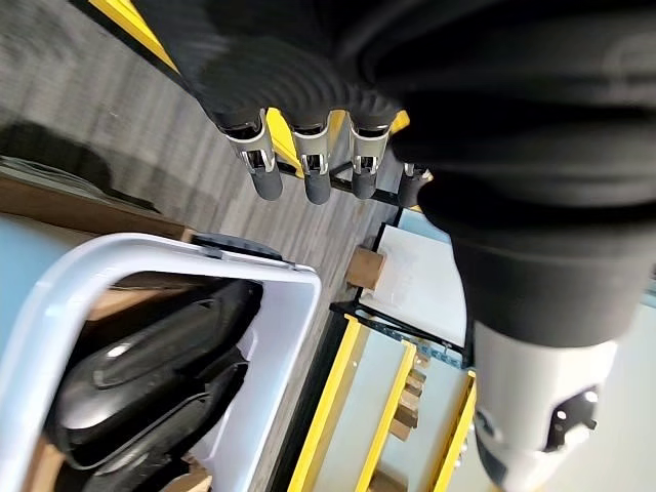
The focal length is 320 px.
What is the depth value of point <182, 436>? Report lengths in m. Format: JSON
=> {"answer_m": 0.384}
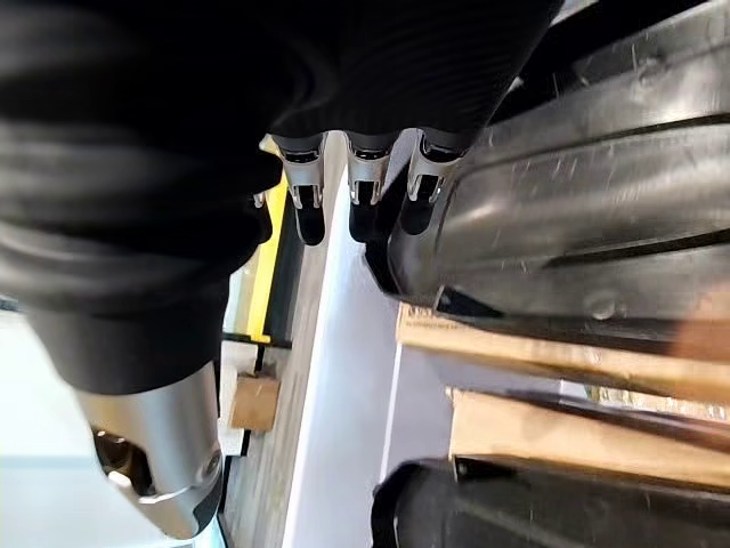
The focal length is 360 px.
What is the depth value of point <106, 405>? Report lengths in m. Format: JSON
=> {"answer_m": 0.067}
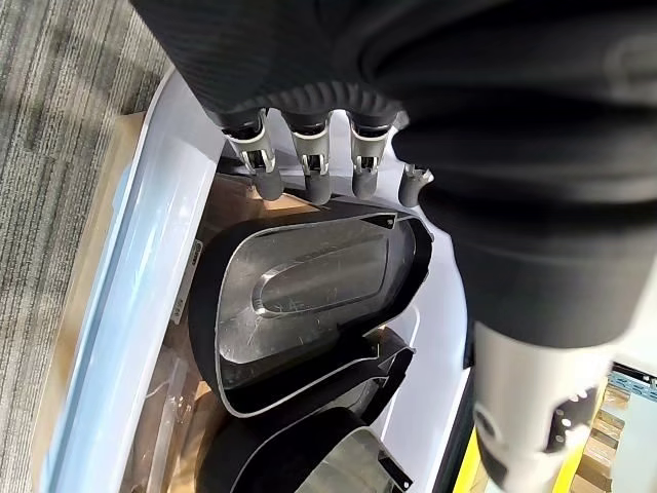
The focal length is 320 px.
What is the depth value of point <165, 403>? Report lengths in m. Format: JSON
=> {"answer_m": 0.247}
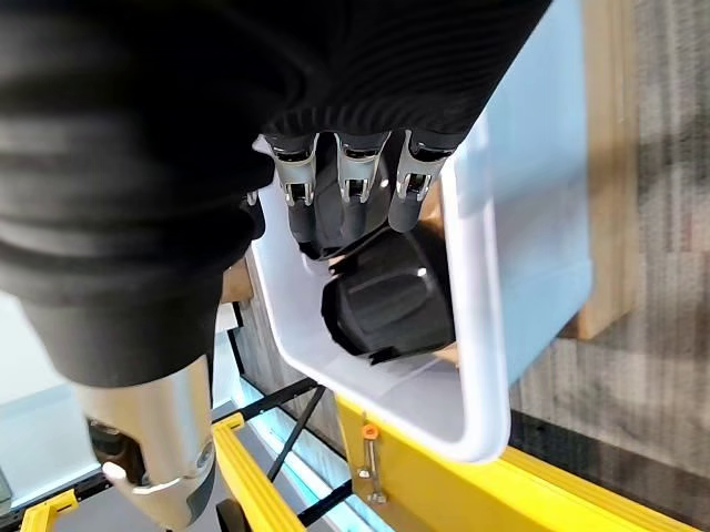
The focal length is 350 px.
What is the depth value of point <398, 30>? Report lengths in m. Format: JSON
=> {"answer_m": 0.056}
